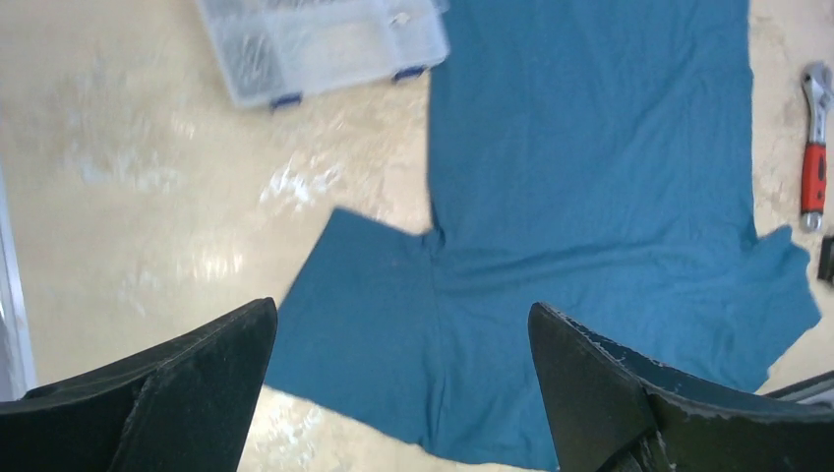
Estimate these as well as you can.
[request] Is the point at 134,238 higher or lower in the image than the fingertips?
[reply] In the image, the point at 134,238 appears higher than the fingertips.
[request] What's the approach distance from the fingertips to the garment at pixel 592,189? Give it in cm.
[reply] Looks like 29.9 cm.
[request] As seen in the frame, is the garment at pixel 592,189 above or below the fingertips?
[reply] In the frame, the garment at pixel 592,189 is above the fingertips.
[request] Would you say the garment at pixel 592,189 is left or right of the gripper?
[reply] Should be right.
